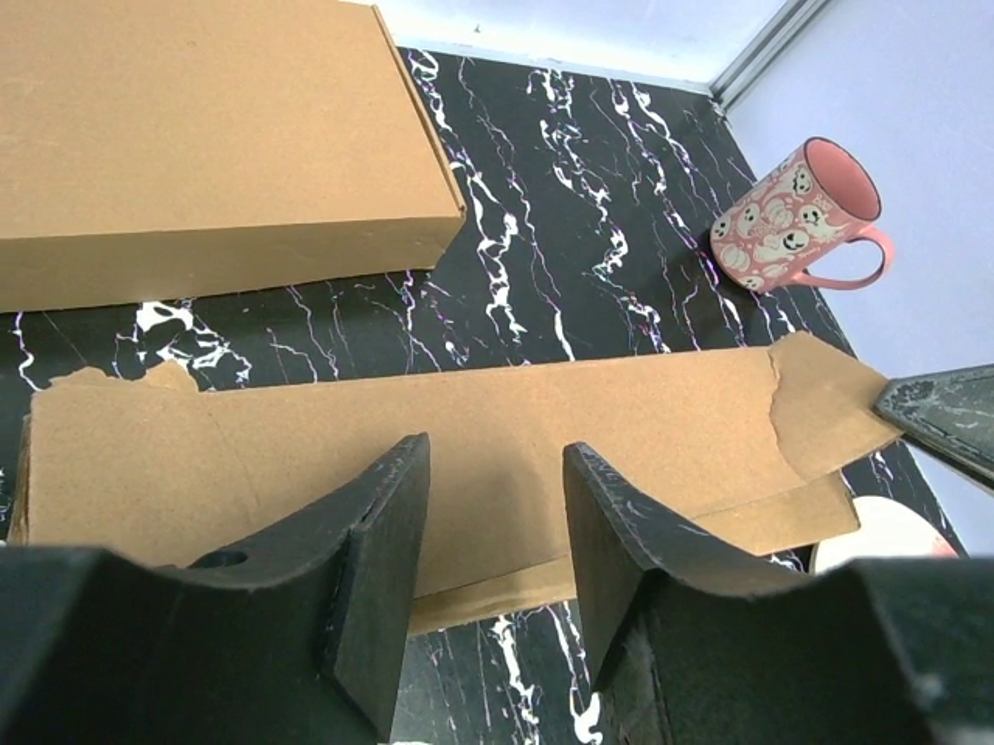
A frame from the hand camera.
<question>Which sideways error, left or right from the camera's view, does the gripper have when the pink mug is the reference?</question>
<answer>Left.</answer>
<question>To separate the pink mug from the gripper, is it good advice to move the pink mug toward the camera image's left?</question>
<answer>No.</answer>
